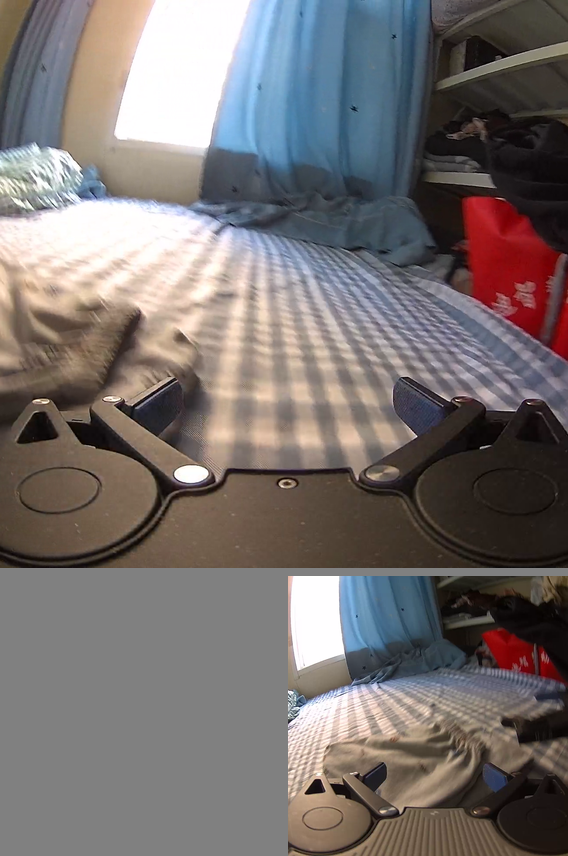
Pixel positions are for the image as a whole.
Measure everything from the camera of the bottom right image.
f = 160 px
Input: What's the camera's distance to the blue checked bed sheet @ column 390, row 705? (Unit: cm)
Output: Approx. 56.7 cm.
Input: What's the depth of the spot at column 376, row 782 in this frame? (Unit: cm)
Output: Approx. 11.3 cm.
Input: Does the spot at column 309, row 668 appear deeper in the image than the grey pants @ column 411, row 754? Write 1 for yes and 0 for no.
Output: 1
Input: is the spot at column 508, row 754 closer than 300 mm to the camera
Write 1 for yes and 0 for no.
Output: 1
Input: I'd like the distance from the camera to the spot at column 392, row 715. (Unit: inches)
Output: Approx. 18.7 in.
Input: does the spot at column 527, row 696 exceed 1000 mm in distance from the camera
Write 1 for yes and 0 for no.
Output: 0
